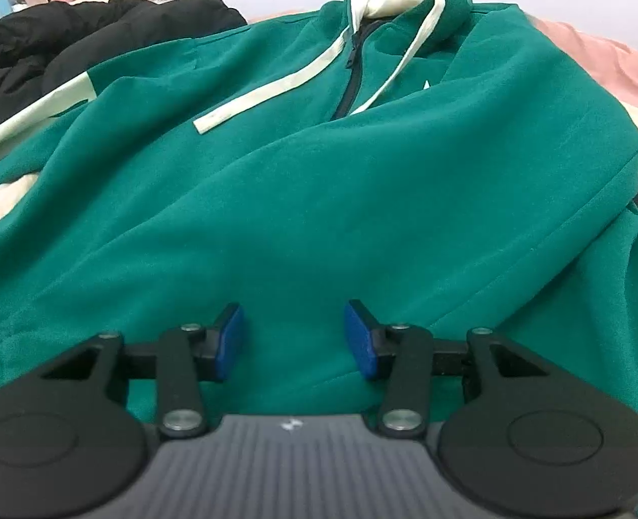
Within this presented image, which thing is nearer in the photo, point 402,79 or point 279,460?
point 279,460

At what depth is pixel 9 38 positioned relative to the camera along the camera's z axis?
412mm

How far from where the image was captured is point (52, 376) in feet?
0.206

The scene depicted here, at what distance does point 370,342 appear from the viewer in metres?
0.099

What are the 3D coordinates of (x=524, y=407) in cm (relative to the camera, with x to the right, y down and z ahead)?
(3.7, 2.7, 5.7)

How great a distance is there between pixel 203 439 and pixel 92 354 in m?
0.041

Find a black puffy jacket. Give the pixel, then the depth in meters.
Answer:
(35, 41), 0.454 meters

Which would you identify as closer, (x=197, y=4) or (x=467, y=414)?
(x=467, y=414)

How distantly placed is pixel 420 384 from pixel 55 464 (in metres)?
0.065

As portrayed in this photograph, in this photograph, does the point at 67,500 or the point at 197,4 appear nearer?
the point at 67,500

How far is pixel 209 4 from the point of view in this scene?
20.62 inches

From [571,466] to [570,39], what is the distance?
1.599 feet

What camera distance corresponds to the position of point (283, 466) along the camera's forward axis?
4.9cm

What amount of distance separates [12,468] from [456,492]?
0.064 m

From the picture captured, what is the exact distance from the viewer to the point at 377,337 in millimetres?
100

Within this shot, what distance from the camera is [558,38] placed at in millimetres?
328

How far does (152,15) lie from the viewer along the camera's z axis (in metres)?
0.491

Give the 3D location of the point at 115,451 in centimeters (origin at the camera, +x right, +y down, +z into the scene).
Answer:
(-2.9, 2.9, 4.5)
